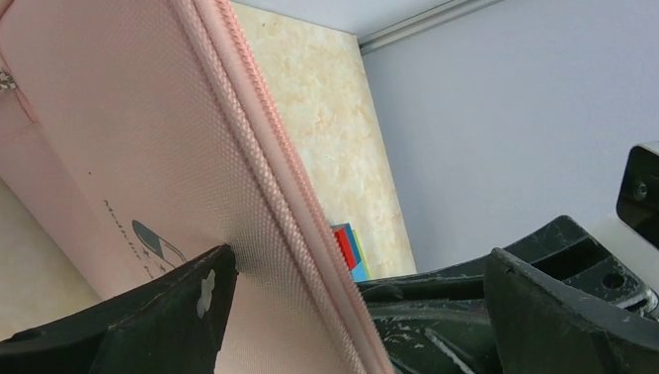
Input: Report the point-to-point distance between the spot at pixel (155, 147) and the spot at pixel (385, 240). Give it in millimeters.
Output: 705 millimetres
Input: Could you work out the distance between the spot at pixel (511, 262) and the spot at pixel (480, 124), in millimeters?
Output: 799 millimetres
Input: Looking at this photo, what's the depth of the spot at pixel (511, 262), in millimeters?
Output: 122 millimetres
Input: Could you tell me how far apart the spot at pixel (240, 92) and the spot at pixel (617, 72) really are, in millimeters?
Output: 840 millimetres
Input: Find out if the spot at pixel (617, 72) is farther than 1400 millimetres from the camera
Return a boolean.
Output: false
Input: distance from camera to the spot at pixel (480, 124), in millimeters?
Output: 863 millimetres
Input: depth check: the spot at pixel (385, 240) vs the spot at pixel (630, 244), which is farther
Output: the spot at pixel (385, 240)
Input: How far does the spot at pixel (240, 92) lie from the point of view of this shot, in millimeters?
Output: 110 millimetres
